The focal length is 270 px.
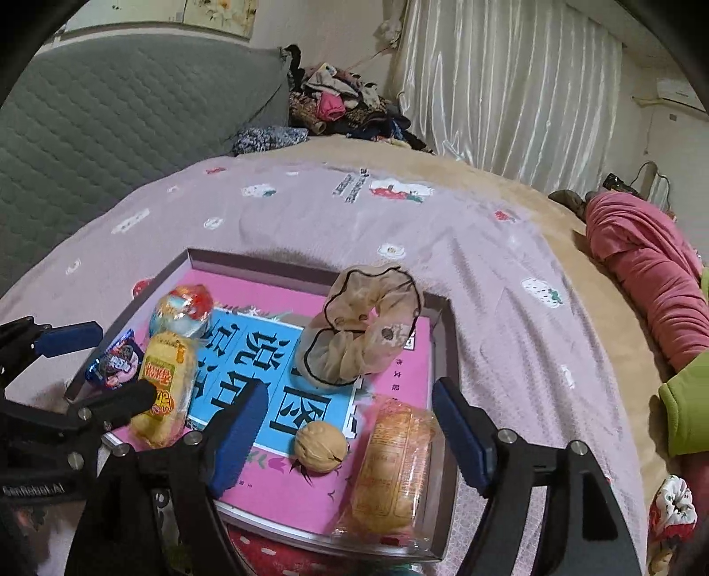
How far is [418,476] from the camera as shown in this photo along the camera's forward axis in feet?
0.441

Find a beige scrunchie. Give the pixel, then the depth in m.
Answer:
(364, 332), 0.198 m

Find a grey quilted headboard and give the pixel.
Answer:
(111, 124)

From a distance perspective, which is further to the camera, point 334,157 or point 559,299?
point 334,157

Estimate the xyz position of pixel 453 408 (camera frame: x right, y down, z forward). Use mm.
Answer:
(38, 37, 92)

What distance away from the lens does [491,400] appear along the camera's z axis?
204mm

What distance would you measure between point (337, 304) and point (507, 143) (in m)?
2.510

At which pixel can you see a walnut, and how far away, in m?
(319, 445), 0.147 m

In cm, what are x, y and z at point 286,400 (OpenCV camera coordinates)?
(-4.9, 6.9, 19.4)

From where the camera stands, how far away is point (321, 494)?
145 millimetres

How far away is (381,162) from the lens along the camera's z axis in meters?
0.833

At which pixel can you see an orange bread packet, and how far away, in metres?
(394, 469), 0.137 metres

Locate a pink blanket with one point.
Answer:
(642, 262)

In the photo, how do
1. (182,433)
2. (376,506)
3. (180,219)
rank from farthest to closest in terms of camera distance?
(180,219) > (182,433) > (376,506)

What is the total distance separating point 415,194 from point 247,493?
60.3cm

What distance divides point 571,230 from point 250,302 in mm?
983

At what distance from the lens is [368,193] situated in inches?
20.62

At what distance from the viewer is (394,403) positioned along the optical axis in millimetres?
175

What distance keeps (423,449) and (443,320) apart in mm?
137

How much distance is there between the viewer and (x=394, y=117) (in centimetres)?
161.1

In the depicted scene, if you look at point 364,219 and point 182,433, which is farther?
point 364,219

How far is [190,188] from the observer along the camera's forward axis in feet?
1.603
